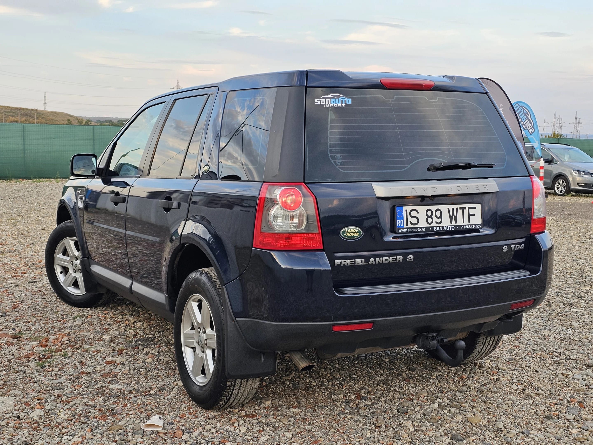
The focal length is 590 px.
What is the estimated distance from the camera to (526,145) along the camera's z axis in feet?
61.9

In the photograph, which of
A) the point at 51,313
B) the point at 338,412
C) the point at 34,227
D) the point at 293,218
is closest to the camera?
the point at 293,218

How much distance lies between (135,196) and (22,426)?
161 cm

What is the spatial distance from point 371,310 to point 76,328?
9.67ft

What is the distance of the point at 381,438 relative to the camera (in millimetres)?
3053

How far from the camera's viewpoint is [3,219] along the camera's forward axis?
38.1ft

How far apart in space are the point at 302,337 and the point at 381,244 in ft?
1.90

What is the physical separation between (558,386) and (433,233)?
160 centimetres

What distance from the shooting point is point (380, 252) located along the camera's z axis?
2824 mm

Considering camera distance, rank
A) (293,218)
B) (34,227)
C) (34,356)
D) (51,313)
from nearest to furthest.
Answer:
(293,218), (34,356), (51,313), (34,227)

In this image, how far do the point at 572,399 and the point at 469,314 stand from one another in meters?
1.10

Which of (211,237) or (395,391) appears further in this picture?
(395,391)

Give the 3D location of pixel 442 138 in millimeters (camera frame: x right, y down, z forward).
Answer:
(781, -448, 3141)

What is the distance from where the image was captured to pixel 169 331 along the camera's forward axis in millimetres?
4730

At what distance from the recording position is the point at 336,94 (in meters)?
2.96

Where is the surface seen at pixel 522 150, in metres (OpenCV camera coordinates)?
(1.35, -0.43, 3.51)

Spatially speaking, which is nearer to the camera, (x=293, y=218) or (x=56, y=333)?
(x=293, y=218)

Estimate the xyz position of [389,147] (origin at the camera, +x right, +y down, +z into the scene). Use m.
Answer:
(0.47, -0.38, 2.99)

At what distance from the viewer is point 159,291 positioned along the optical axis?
379 centimetres

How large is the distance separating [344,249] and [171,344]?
2174 millimetres

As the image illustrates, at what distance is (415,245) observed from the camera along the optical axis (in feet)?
9.51

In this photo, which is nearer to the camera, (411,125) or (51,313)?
(411,125)

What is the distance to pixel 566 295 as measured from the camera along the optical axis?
19.9 feet
